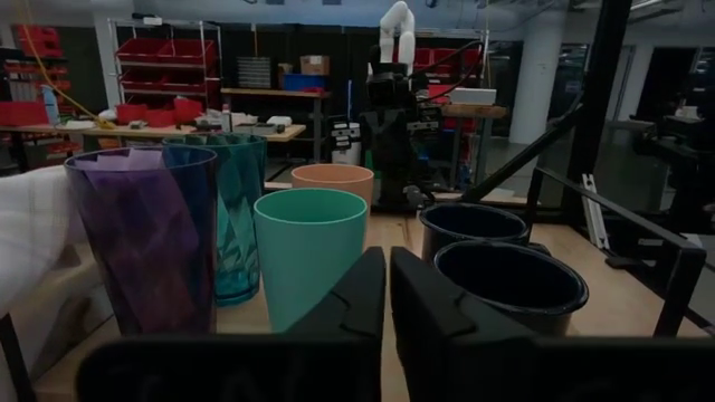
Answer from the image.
point (381, 231) range from camera (centimetres) ... 66
point (556, 41) distance from viewpoint (centimetres) ... 453
point (24, 32) camera distance (centimetres) ... 266
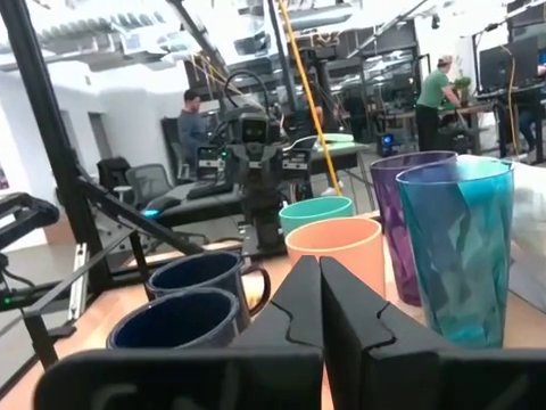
point (54, 55) range from camera (centimetres) ... 503
point (69, 90) distance from viewpoint (centimetres) ... 523
point (107, 27) camera distance (centimetres) ... 463
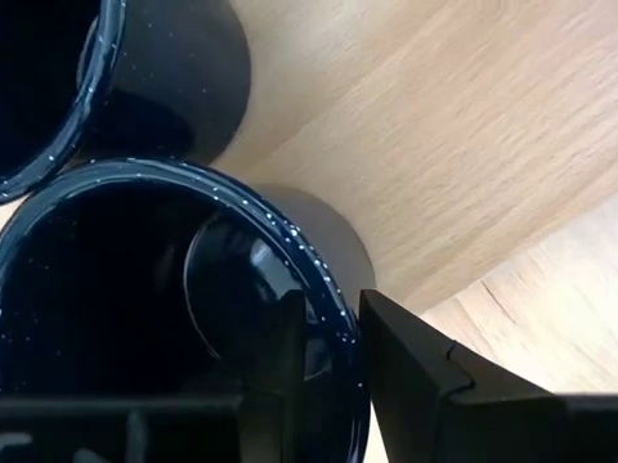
point (385, 391) range from camera (centimetres) ... 9
point (434, 187) distance from viewpoint (centimetres) ... 16
point (183, 80) camera distance (centimetres) ... 12
